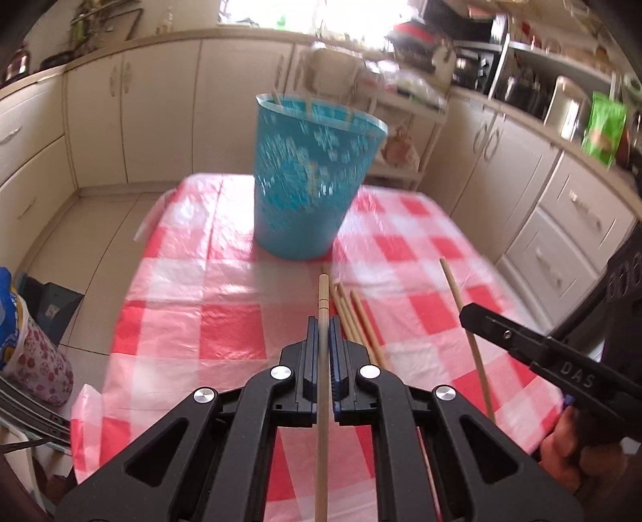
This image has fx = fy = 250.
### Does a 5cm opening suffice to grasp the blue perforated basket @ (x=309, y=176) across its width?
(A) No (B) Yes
(A) No

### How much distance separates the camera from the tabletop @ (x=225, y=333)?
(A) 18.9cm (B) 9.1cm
(A) 18.9cm

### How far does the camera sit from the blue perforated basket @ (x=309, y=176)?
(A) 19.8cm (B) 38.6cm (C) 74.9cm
(A) 19.8cm

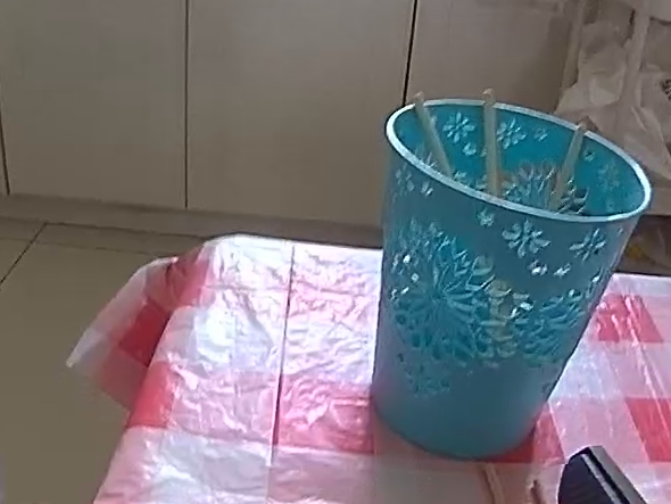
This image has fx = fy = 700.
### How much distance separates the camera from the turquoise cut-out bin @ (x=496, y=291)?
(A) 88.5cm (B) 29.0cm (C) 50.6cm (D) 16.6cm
(B) 29.0cm

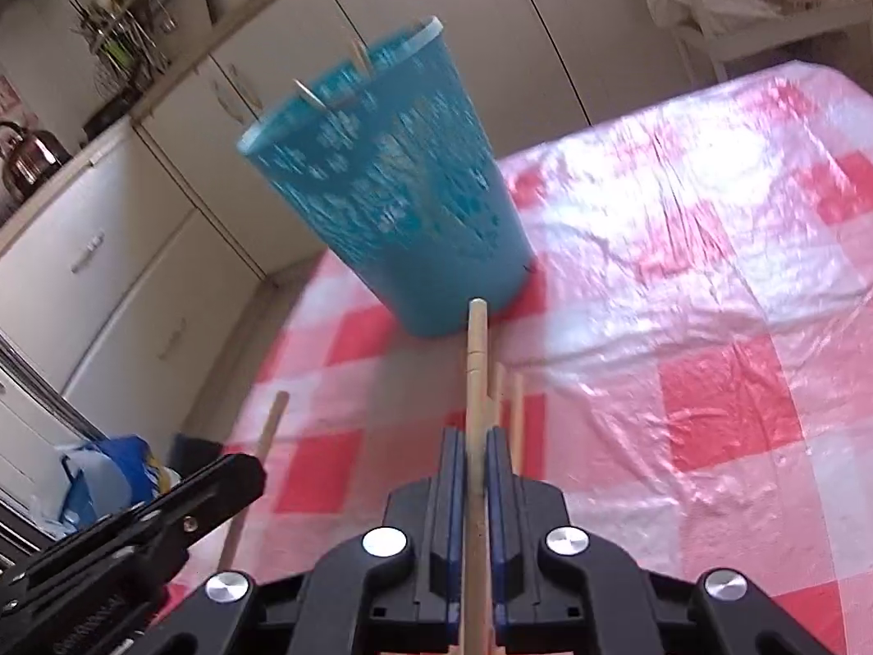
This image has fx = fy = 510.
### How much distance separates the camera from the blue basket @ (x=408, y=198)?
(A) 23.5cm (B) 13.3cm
(A) 23.5cm

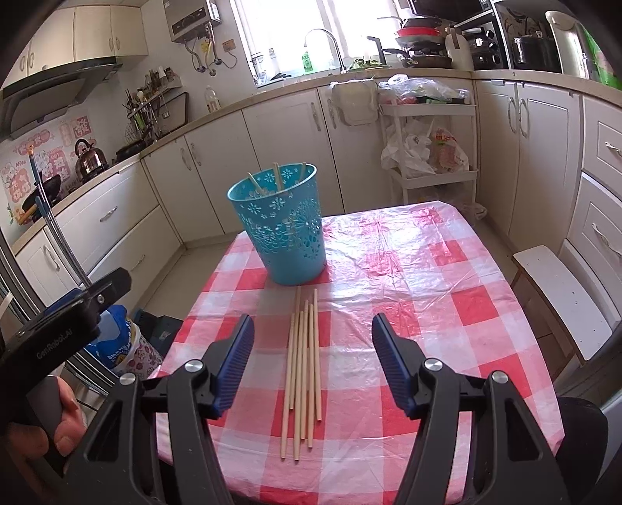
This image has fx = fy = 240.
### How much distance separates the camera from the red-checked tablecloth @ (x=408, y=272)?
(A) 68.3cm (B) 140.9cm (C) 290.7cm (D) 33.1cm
(D) 33.1cm

